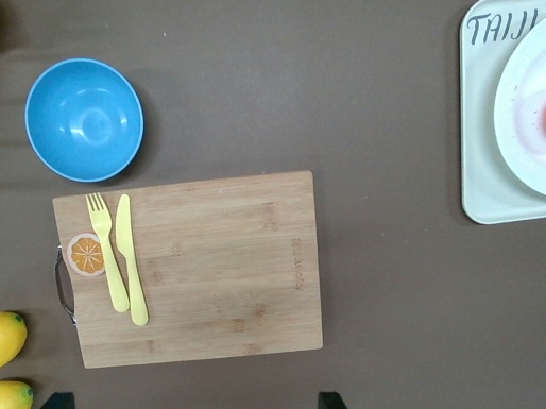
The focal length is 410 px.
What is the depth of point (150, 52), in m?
0.50
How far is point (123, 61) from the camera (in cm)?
50.1
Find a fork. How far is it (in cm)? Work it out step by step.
Position in the image: (98, 209)
Edges: (94, 194), (124, 311)
Size in pixels = sqrt((124 - 94)^2 + (311 - 194)^2) = 121 px
Actual size ≈ 15.7 cm
Distance = focal length * actual size / size in pixels = 410 * 15.7 / 121 = 53.2 cm
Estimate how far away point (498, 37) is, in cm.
48.2
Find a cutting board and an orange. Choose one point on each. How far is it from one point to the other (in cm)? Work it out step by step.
Cutting board: at (225, 246), depth ≈ 53.0 cm
Orange: at (84, 251), depth ≈ 53.3 cm
Gap in the image plane ≈ 18.3 cm
Depth gap = 53.3 - 53.0 = 0.3 cm
Total distance = sqrt(gap in the image plane^2 + depth gap^2) = sqrt(18.3^2 + 0.3^2) = 18.3 cm
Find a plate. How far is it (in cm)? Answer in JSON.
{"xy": [530, 79], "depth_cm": 48.9}
